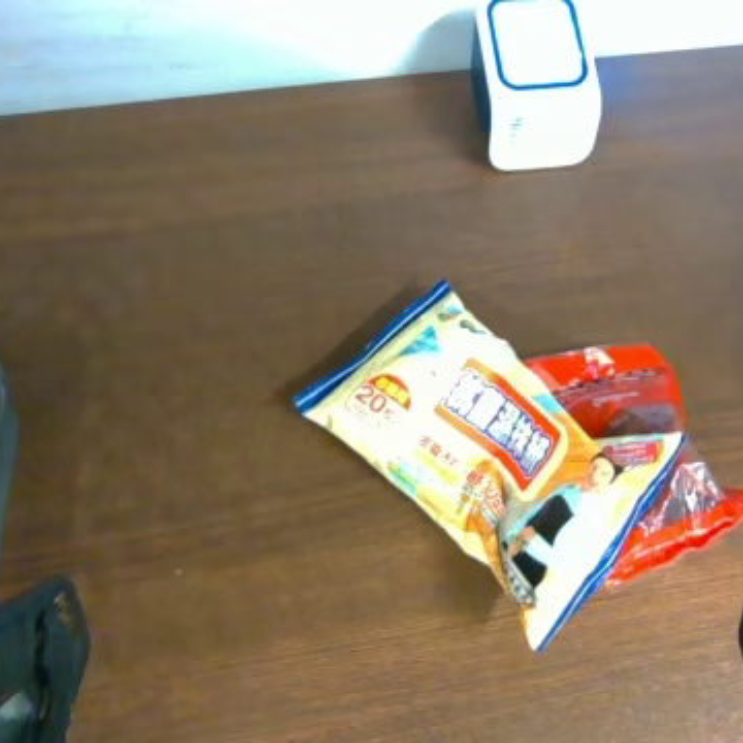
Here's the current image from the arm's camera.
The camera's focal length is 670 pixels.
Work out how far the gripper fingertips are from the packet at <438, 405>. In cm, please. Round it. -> Approximately 31 cm
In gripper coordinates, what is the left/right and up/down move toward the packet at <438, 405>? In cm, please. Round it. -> 1 cm to the right / 12 cm down
